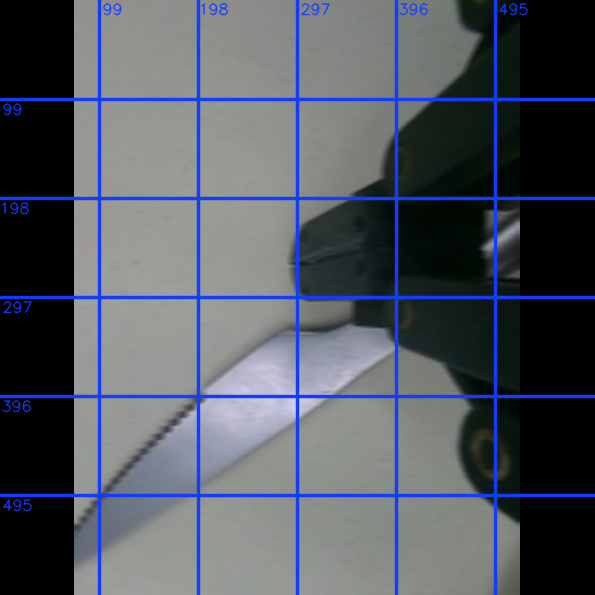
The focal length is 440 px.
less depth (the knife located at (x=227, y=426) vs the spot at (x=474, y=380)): the spot at (x=474, y=380)
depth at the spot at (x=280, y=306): 0.118 m
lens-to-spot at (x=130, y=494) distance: 0.125 m
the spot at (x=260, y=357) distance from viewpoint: 0.119 m
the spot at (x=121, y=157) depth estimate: 0.124 m
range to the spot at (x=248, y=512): 0.120 m
